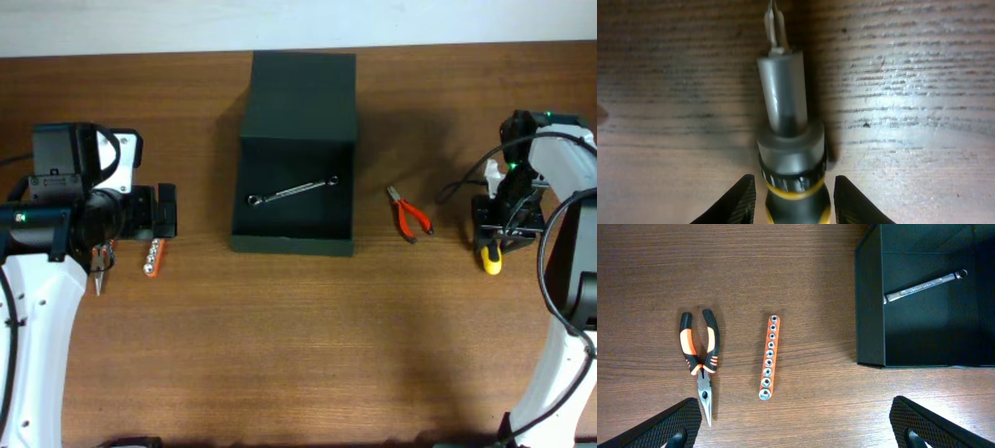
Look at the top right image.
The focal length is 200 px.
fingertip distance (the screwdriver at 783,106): 4.9 cm
